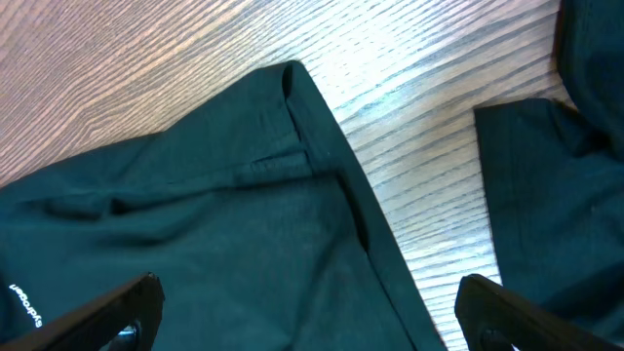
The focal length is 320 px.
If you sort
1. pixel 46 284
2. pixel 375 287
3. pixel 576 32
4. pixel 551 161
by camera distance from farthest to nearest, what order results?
pixel 46 284 → pixel 375 287 → pixel 551 161 → pixel 576 32

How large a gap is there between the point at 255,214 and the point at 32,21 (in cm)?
25.8

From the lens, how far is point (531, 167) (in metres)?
0.193

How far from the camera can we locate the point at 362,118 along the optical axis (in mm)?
217

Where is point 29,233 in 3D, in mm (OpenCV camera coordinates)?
(-307, 65, 344)

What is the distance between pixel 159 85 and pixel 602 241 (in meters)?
0.327

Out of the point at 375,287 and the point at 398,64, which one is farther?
the point at 375,287

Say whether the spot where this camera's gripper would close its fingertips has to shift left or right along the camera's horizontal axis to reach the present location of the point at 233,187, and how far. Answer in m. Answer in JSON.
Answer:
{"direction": "left", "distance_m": 0.062}

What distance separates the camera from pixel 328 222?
0.242 meters

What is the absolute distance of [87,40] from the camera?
0.860ft

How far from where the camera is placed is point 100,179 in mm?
287

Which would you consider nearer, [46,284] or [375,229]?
[375,229]

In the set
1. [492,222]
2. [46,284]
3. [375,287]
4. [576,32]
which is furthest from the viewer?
[46,284]

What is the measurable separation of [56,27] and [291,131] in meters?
0.227

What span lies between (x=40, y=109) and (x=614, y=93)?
44.0cm

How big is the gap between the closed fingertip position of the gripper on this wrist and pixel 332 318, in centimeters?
18.8

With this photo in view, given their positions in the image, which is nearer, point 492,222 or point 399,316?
point 492,222

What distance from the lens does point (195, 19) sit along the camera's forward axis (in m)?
0.230

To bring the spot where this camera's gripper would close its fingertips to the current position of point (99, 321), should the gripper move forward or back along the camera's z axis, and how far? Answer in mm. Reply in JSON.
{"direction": "back", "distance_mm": 27}

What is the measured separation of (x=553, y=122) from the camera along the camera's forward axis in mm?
184

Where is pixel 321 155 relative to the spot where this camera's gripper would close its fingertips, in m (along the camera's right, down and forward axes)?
(0.009, -0.048, 0.135)

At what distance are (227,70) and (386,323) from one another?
0.232 metres

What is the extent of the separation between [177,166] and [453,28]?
8.81 inches

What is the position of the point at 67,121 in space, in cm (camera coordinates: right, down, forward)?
(-22.6, -5.0, 29.3)

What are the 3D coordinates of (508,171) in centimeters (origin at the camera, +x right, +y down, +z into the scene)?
(12.5, -0.2, 19.8)

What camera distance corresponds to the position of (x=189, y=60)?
0.241m

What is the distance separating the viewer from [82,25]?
0.851 feet
